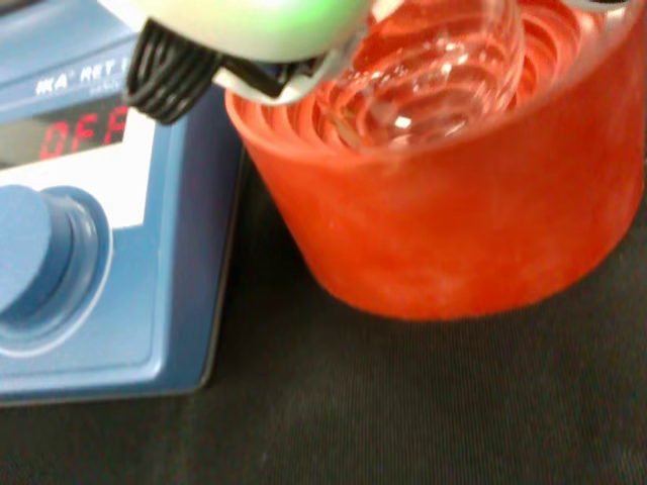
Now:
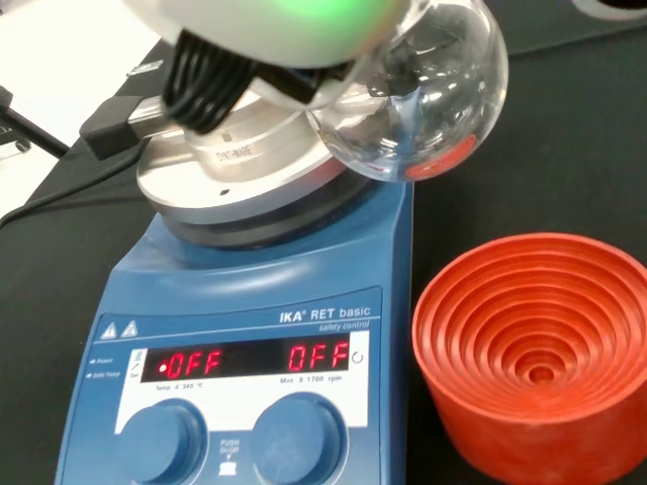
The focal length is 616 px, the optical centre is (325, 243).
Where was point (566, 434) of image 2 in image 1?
[458, 183]
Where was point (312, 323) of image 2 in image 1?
[82, 87]
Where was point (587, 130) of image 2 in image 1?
out of view
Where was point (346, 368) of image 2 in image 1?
[121, 141]
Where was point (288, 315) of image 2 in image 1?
[49, 83]
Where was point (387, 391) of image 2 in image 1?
[178, 165]
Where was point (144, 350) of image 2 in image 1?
out of view
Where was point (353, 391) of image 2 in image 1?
[127, 173]
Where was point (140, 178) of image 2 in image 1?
out of view
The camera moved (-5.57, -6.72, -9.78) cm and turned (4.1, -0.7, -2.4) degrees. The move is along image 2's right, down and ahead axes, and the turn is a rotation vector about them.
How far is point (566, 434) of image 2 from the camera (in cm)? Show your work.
Same point in image 1: (458, 183)
Lens distortion: small
Corrected for the turn = (458, 183) rotated by (-4.1, 0.7, 2.4) degrees = (467, 233)
Parallax in y = 233 - 434 = -201 px
Pixels from centre = 233 - 243 = -10 px
Depth = (focal length * move down - pixels from centre * move ahead) / parallax = (616 * (-6.72) - (-10) * (-9.78)) / (-201) = (-4139.52 - 97.8) / (-201) = -4237.32 / (-201) = 21.1 cm
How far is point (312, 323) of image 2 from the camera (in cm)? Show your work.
Same point in image 1: (82, 87)
Lens distortion: small
Corrected for the turn = (82, 87) rotated by (-4.1, 0.7, 2.4) degrees = (100, 124)
Parallax in x = 100 - 312 = -212 px
Pixels from centre = 100 - 325 = -225 px
Depth = (focal length * move right - pixels from centre * move ahead) / parallax = (616 * (-5.57) - (-225) * (-9.78)) / (-212) = (-3431.12 - 2200.5) / (-212) = -5631.62 / (-212) = 26.6 cm
